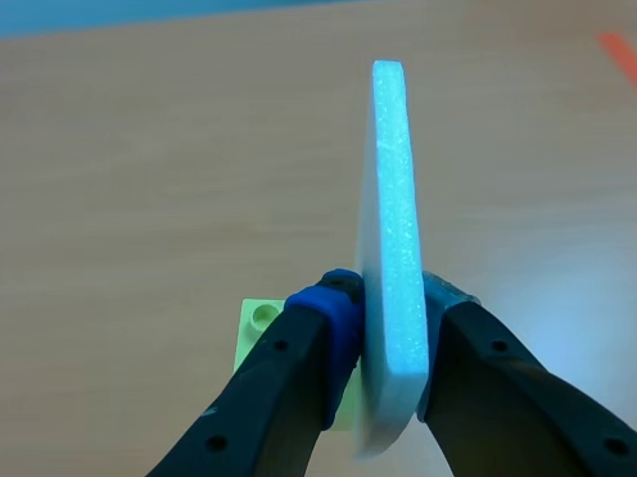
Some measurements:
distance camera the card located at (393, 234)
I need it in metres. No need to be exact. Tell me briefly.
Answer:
The depth is 0.09 m.
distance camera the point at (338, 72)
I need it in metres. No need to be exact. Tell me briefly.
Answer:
The depth is 0.36 m.
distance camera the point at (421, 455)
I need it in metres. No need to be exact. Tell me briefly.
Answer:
The depth is 0.20 m.
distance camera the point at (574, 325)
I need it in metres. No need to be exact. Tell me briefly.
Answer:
The depth is 0.23 m.
